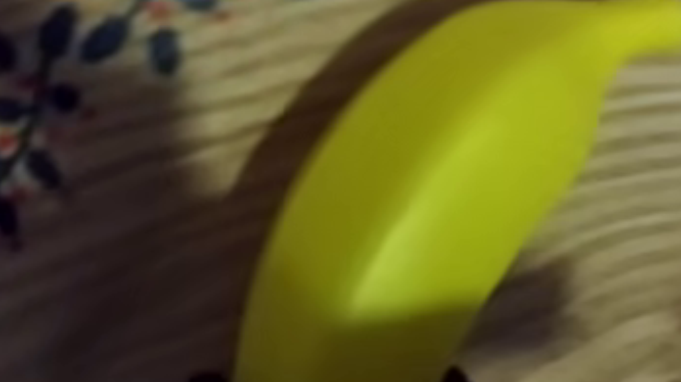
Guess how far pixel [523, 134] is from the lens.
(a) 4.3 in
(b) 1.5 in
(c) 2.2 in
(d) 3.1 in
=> a
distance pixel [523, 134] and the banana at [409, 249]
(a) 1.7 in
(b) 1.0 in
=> b
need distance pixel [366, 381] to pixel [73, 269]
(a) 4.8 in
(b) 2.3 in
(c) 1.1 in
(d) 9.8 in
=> b
